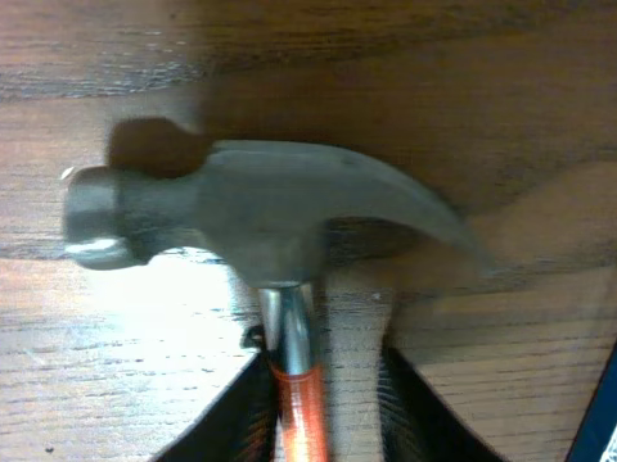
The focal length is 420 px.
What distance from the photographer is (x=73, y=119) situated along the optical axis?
0.07 meters

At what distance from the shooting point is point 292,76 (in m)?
0.07

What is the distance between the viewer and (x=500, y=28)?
63 mm

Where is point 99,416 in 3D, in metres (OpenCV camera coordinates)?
(-0.052, 0.046, 0.106)

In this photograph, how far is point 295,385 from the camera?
0.09m

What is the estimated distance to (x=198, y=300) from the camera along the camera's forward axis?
0.09m

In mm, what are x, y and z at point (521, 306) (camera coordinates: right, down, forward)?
(47, 17, 89)

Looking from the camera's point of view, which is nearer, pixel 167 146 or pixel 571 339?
pixel 167 146

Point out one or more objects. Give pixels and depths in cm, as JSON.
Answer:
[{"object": "hammer", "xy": [252, 211], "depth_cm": 7.0}]

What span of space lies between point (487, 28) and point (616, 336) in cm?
7.8

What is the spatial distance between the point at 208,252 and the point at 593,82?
0.07 metres

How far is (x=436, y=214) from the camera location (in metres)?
0.08

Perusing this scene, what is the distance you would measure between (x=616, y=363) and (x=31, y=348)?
135 mm

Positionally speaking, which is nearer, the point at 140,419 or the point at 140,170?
the point at 140,170

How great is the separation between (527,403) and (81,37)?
0.12 metres

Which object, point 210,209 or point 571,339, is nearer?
point 210,209

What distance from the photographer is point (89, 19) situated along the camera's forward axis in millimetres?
63

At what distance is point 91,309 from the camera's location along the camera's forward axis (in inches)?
3.52
